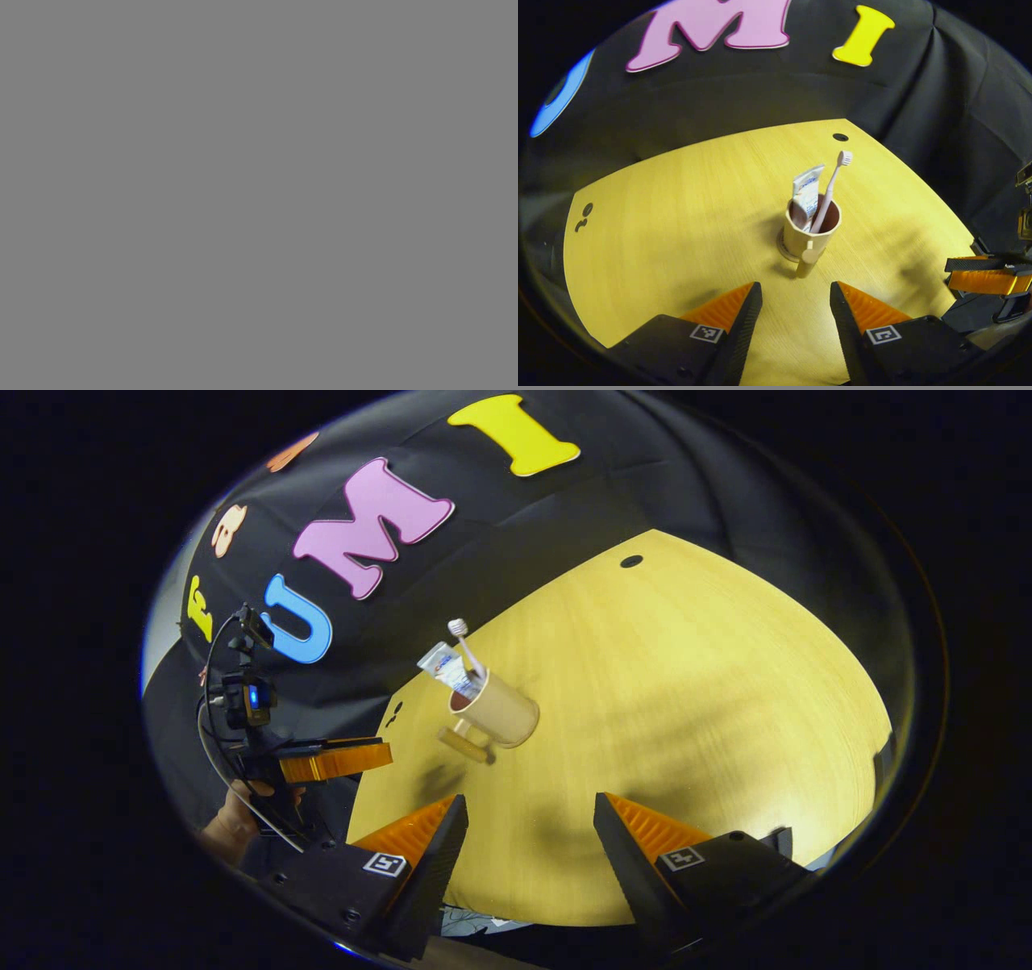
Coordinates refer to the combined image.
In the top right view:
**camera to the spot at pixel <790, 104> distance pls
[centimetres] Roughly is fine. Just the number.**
50

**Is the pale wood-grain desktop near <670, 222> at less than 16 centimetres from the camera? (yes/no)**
No

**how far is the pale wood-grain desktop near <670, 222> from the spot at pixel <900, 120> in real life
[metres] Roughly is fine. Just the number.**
0.92

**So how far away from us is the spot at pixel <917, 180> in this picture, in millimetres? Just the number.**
446

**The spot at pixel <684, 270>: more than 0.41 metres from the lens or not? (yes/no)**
No

